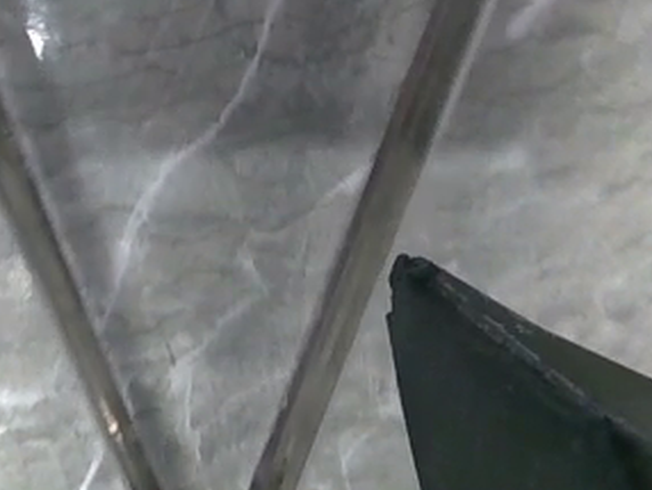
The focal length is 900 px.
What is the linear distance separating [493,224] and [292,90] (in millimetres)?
53

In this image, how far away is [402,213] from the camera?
190 millimetres

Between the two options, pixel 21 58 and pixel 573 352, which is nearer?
pixel 573 352

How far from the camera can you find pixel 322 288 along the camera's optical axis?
197mm

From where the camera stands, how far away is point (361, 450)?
0.226 metres

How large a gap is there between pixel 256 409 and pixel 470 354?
0.108m

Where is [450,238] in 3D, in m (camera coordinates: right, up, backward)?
(0.025, 0.002, -0.195)

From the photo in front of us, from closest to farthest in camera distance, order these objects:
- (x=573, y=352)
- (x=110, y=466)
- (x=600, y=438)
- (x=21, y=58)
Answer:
(x=600, y=438)
(x=573, y=352)
(x=21, y=58)
(x=110, y=466)

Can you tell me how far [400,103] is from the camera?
17.5cm

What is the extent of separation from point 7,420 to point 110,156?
0.248 ft

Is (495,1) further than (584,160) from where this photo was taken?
No

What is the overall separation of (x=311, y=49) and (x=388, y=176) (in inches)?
1.28

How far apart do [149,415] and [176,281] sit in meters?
0.039

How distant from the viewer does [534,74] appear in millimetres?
176

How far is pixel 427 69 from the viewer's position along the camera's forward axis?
172 millimetres

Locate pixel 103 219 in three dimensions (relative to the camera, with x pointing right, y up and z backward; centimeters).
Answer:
(-4.6, 0.5, -18.0)

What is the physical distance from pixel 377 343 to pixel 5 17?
0.355 ft

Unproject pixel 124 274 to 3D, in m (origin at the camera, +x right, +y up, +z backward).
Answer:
(-0.043, -0.006, -0.188)

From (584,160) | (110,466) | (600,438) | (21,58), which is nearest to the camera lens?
(600,438)

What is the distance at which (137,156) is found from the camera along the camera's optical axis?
173 mm

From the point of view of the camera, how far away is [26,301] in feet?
0.617

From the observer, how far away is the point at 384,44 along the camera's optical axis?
16.8cm

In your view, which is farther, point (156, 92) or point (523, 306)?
point (523, 306)
